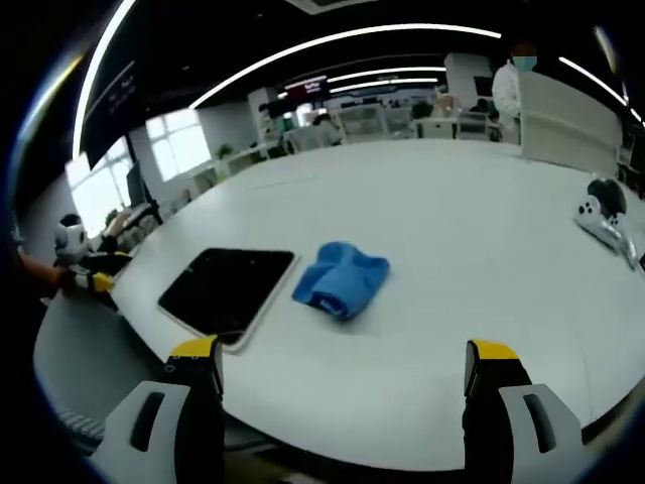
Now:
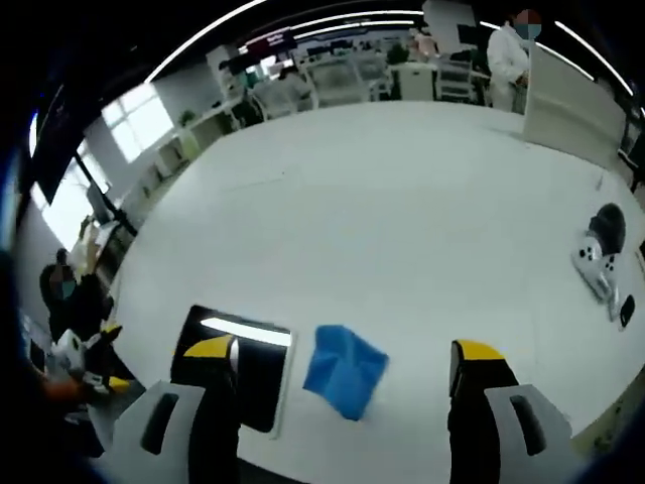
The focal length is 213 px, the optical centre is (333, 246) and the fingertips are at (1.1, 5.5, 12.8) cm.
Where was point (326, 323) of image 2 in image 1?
[328, 242]
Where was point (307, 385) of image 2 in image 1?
[296, 293]
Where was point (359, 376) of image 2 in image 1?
[356, 274]
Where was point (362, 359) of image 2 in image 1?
[361, 265]
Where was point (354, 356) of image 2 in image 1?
[352, 261]
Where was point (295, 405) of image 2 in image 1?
[278, 316]
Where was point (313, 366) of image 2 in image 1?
[307, 275]
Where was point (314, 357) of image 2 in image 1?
[312, 265]
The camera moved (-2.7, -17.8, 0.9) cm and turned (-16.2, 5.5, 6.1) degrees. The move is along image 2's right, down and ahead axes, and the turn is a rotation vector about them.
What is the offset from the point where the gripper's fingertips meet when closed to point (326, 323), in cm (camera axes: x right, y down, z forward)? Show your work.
Same point in image 1: (328, 242)
Lens distortion: small
Corrected for the turn = (328, 242) rotated by (16.2, -5.5, -6.1) degrees = (303, 181)
Shift in y = 181 − 323 = -142 px
Pixels from centre = 181 − 246 = -65 px
Depth = (focal length × move down − pixels from centre × move ahead) / shift = (213 × (-17.8) − (-65) × 0.9) / (-142) = (-3791.4 − (-58.5)) / (-142) = -3732.9 / (-142) = 26.3 cm
Right of the camera ≈ -1.0 cm
Down from the camera ≈ 9.9 cm
Offset = (right, down, depth) − fingertips = (-1.0, 9.9, 26.3) − (1.1, 5.5, 12.8) = (-2.1, 4.4, 13.5) cm
Between the fingers? no
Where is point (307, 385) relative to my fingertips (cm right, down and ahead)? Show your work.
Same point in image 1: (296, 293)
Lens distortion: too large to triangulate
Depth by eye ≈ 21.8 cm
Right of the camera ≈ -3.2 cm
Down from the camera ≈ 17.0 cm
Offset = (right, down, depth) − fingertips = (-3.2, 17.0, 21.8) − (1.1, 5.5, 12.8) = (-4.3, 11.5, 9.0) cm
Between the fingers? no
